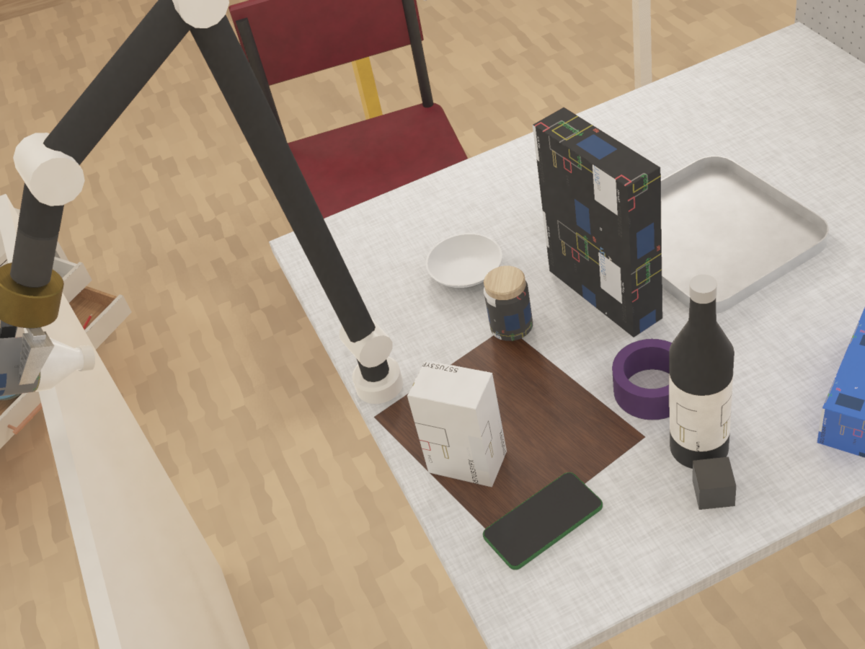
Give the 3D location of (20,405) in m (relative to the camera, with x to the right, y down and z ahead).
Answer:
(-0.967, 0.190, 2.497)

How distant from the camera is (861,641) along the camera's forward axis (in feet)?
6.62

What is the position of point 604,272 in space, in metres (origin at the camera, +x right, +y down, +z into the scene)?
(0.247, -0.074, 1.530)

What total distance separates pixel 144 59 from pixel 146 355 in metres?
1.92

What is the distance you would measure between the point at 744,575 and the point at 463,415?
1095mm

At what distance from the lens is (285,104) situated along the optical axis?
11.928ft

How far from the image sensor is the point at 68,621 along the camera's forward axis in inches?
92.00

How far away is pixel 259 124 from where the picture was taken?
118.3 centimetres

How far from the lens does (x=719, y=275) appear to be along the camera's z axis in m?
1.61

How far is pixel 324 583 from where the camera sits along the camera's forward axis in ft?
7.54

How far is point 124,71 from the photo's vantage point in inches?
41.74

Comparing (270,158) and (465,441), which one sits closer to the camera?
(270,158)

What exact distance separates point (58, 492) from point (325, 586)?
2.509 ft

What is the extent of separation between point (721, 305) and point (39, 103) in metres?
3.11

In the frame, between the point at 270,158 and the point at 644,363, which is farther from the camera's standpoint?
the point at 644,363

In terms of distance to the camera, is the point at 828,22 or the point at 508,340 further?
the point at 828,22

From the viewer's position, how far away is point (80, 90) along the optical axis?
392.6cm
